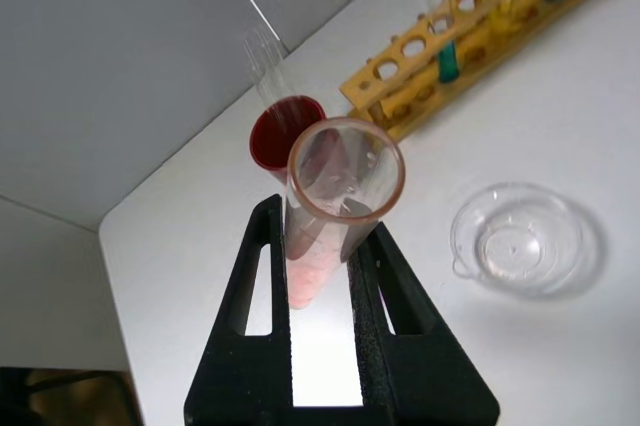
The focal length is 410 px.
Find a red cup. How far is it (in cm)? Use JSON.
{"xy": [294, 114], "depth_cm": 41.2}
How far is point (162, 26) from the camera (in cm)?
45.9
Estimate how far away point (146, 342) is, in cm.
51.6
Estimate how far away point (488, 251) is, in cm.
35.2
